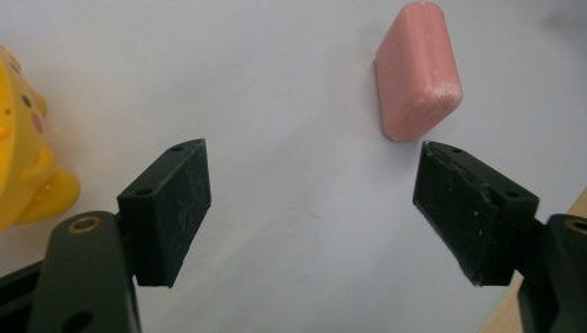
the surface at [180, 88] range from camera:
8.1 in
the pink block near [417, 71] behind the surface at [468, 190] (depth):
3.6 in
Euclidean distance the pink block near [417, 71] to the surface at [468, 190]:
4.5 in
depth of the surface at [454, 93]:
6.5 in
